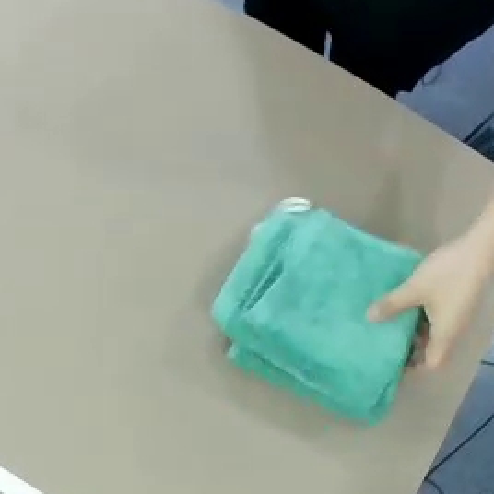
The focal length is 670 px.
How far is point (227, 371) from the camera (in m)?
0.680
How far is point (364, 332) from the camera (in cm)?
64.9
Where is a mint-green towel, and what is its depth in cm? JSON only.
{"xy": [306, 279], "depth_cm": 65.3}
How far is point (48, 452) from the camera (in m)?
0.629
